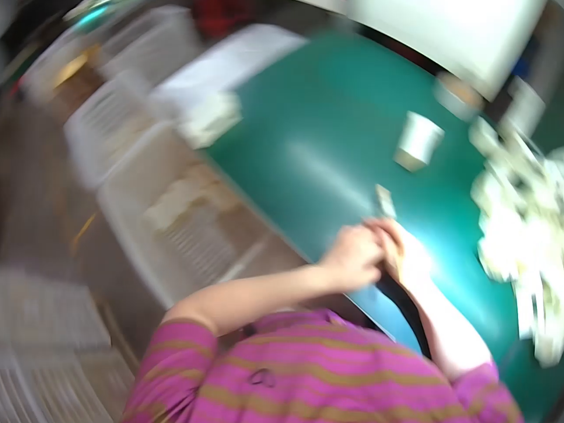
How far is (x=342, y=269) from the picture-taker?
1.296 ft

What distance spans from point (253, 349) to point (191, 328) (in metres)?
0.088

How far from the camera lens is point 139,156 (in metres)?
0.768

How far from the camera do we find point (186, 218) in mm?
925

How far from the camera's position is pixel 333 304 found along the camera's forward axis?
1.841ft

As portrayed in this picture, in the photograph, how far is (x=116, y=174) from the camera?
73.4 cm

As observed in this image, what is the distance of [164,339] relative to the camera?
0.912 ft

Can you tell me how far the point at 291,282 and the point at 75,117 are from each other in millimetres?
1160

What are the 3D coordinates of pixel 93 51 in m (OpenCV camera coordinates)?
(-1.073, -0.903, 1.034)

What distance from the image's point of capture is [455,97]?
50.9cm

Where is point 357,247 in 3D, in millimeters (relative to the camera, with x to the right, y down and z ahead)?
(119, 58, 412)

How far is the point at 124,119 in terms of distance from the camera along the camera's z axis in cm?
103.1

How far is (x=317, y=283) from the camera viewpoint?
0.376 metres

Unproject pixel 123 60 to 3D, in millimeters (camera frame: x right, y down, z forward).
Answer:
(-902, -848, 1148)
